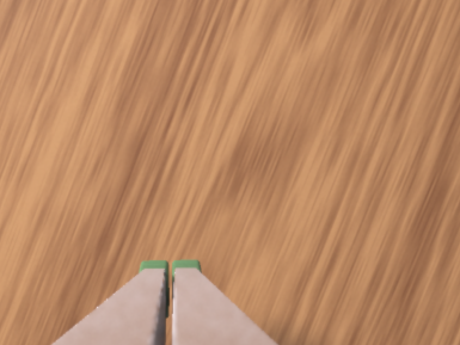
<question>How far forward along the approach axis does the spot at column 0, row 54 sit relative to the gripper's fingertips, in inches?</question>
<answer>around 1.0 in</answer>
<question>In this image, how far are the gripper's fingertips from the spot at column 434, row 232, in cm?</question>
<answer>around 9.0 cm</answer>
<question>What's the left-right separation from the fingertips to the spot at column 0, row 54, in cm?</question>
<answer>left by 5.8 cm</answer>
